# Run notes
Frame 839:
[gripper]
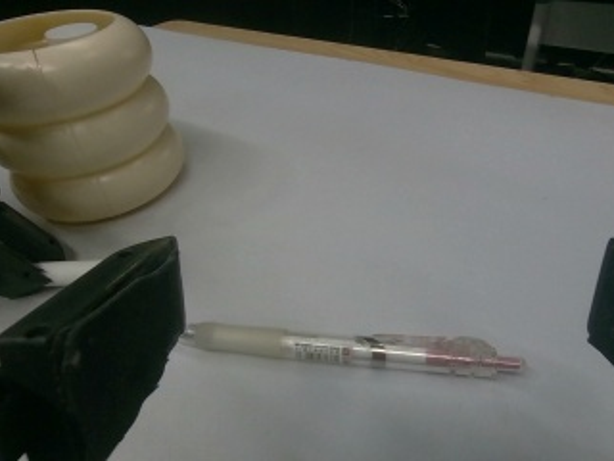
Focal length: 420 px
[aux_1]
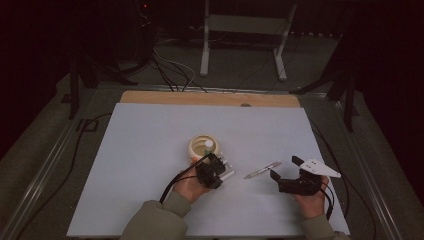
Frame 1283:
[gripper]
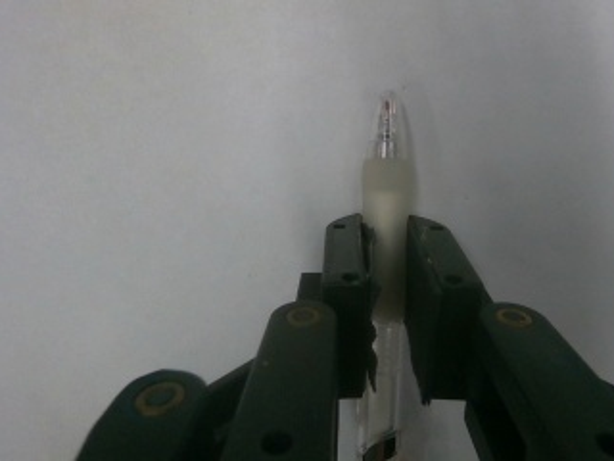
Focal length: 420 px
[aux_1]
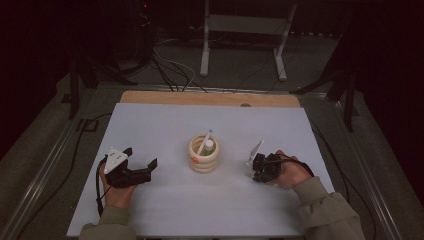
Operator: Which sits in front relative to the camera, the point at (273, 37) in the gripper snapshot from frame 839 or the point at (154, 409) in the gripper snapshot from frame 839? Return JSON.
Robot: {"answer": "point at (154, 409) in the gripper snapshot from frame 839"}
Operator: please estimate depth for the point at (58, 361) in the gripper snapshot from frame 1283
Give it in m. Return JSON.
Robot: {"answer_m": 0.117}
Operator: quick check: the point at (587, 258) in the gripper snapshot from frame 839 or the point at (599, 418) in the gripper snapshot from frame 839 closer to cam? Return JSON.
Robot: {"answer": "point at (599, 418) in the gripper snapshot from frame 839"}
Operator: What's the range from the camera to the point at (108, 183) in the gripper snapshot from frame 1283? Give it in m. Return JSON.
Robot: {"answer_m": 0.111}
